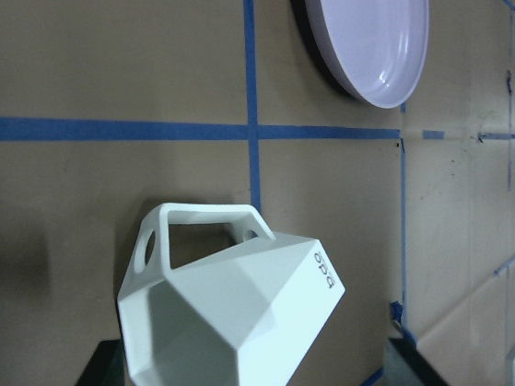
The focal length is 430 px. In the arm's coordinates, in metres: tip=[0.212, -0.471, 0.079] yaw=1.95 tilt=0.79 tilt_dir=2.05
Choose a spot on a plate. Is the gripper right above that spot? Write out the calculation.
Plate: pixel (368, 14)
Going straight down, the gripper lands at: (243, 339)
Error right in the picture ≈ 0.246 m
Error up in the picture ≈ 0.208 m
Picture right, in the arm's axes = (cos(yaw), sin(yaw)) = (cos(1.95), sin(1.95)) = (-0.370, 0.929)
Picture up, in the arm's axes = (-sin(yaw), cos(yaw)) = (-0.929, -0.370)
Move = error right × picture right + error up × picture up = 0.246 × (-0.370, 0.929) + 0.208 × (-0.929, -0.370) = (-0.284, 0.152) m
New position = tip + move = (0.212, -0.471) + (-0.284, 0.152) = (-0.072, -0.319) m
Length of the move = √((-0.284)² + 0.152²) = 0.322 m
Lined up (within 0.02 m)? 0.322 ≥ 0.02, so no
